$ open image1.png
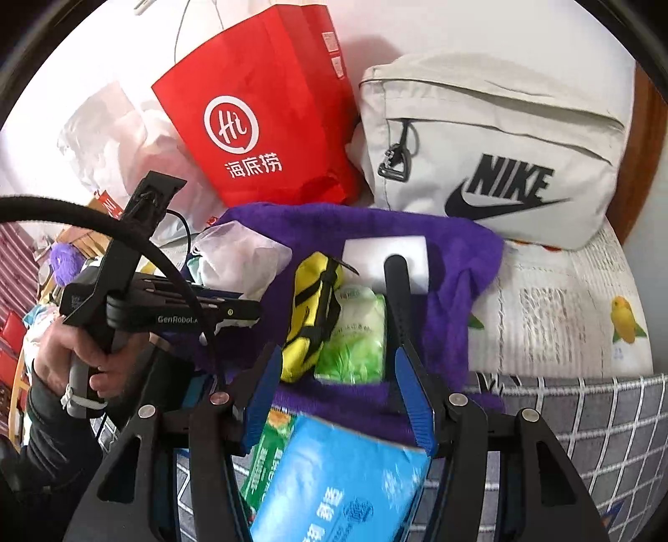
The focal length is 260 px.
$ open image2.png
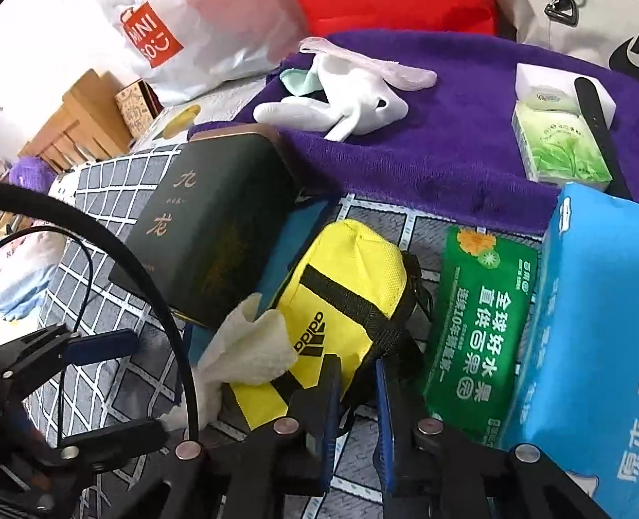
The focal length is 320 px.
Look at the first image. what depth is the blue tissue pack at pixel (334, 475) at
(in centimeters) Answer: roughly 12 cm
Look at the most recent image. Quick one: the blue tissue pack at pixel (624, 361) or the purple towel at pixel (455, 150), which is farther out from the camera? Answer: the purple towel
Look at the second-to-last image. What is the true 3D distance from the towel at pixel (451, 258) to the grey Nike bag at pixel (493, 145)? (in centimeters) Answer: roughly 12 cm
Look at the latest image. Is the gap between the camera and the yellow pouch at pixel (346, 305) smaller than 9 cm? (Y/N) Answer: N
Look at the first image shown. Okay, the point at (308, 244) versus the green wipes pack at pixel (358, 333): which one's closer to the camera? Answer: the green wipes pack at pixel (358, 333)
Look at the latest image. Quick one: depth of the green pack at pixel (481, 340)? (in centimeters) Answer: roughly 14 cm
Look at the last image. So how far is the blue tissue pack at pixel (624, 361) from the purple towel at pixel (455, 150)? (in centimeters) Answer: roughly 17 cm
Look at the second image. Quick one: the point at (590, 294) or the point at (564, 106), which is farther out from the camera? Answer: the point at (564, 106)
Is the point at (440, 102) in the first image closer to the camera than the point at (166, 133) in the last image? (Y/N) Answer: Y
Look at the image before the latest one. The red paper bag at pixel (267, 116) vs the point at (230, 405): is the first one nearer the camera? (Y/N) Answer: N
